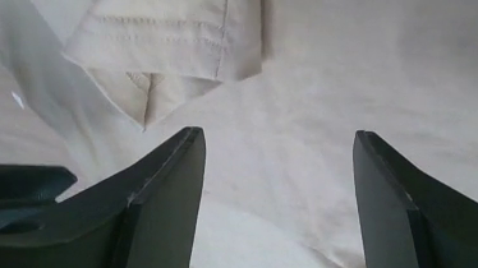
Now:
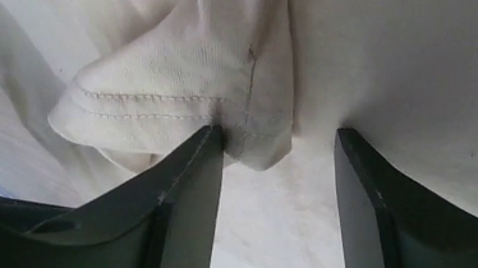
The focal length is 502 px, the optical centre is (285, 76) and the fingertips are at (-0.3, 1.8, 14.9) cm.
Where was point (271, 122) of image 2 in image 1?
[243, 35]
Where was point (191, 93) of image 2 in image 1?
[178, 17]
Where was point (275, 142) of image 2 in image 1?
[247, 53]
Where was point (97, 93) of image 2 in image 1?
[104, 17]
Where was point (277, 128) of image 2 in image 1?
[249, 41]
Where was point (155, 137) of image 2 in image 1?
[148, 56]
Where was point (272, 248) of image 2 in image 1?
[257, 184]
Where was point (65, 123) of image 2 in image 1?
[76, 48]
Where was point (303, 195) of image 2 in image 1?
[280, 119]
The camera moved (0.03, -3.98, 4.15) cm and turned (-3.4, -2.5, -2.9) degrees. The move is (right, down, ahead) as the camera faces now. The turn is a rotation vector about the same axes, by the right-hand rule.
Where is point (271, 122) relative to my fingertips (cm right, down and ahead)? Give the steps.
Same point in image 1: (243, 35)
Lens distortion: small
Corrected for the turn = (243, 35) rotated by (3.4, 2.5, 2.9) degrees = (268, 3)
Shift in y = 3 - 122 = -119 px
Pixels from centre = 3 - 76 = -73 px
Depth = (focal length * move down - pixels from centre * move ahead) / shift = (502 * (-3.98) - (-73) * 4.15) / (-119) = (-1997.96 - (-302.95)) / (-119) = -1695.01 / (-119) = 14.2 cm
Right of the camera = (x - centre x) * depth / focal length = (271 - 285) * 14.2 / 502 = -0.4 cm
Down from the camera = (y - centre y) * depth / focal length = (122 - 76) * 14.2 / 502 = 1.3 cm
From the fingertips = (right, down, depth) - fingertips = (-0.4, 1.3, 14.2) - (-0.3, 1.8, 14.9) = (-0.1, -0.5, -0.7) cm
Between the fingers? yes
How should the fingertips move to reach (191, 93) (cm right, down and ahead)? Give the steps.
Same point in image 1: (178, 17)
Lens distortion: small
Corrected for the turn = (178, 17) rotated by (3.4, 2.5, 2.9) degrees = (204, -18)
Shift in y = -18 - 93 = -111 px
Pixels from centre = -18 - 76 = -94 px
Depth = (focal length * move down - pixels from centre * move ahead) / shift = (502 * (-3.98) - (-94) * 4.15) / (-111) = (-1997.96 - (-390.1)) / (-111) = -1607.86 / (-111) = 14.5 cm
Right of the camera = (x - centre x) * depth / focal length = (191 - 285) * 14.5 / 502 = -2.7 cm
Down from the camera = (y - centre y) * depth / focal length = (93 - 76) * 14.5 / 502 = 0.5 cm
From the fingertips = (right, down, depth) - fingertips = (-2.7, 0.5, 14.5) - (-0.3, 1.8, 14.9) = (-2.4, -1.3, -0.4) cm
Between the fingers? maybe
